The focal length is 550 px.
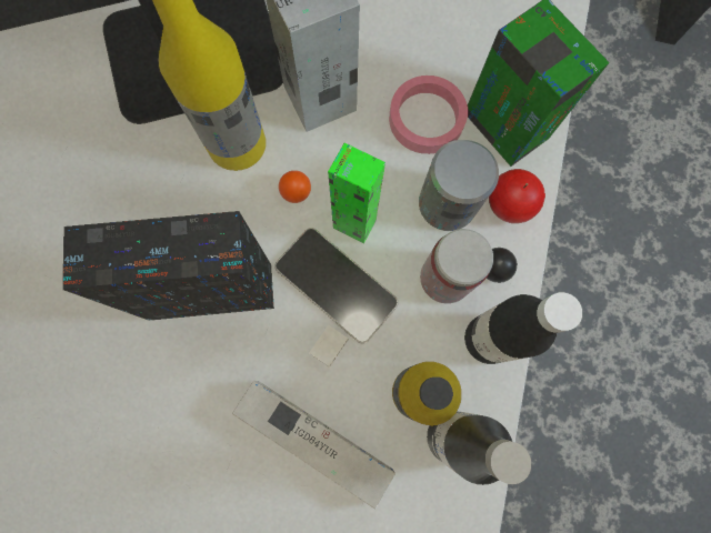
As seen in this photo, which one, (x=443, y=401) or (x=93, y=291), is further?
(x=443, y=401)

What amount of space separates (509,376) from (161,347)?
16.24 inches

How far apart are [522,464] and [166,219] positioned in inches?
13.71

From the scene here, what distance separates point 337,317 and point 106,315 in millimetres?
277

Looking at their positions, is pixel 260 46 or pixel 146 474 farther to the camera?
pixel 260 46

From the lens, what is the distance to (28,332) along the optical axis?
0.650 metres

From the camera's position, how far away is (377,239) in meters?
0.681

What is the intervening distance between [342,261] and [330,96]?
0.651ft

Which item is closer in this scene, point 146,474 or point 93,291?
point 93,291

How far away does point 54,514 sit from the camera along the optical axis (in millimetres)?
606

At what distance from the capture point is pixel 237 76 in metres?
0.534

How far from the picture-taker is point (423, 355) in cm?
65.0

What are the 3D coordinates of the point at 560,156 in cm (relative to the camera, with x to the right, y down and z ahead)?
(26.6, -14.3, 70.9)

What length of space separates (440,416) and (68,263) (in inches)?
14.34

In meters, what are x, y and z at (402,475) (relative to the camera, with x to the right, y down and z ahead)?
(0.053, 0.237, 0.620)

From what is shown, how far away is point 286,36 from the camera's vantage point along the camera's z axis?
21.37 inches

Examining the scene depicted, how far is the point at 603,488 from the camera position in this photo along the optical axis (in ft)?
4.504

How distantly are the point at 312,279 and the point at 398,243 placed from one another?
0.378 ft

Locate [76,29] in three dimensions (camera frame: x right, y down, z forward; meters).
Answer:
(-0.378, -0.321, 0.741)

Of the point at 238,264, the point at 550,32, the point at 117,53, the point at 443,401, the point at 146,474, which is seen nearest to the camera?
the point at 238,264

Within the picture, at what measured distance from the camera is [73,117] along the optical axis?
0.713 meters

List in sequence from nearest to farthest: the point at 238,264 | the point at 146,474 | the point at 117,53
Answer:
the point at 238,264 → the point at 146,474 → the point at 117,53

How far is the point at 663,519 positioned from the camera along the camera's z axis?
1.358m
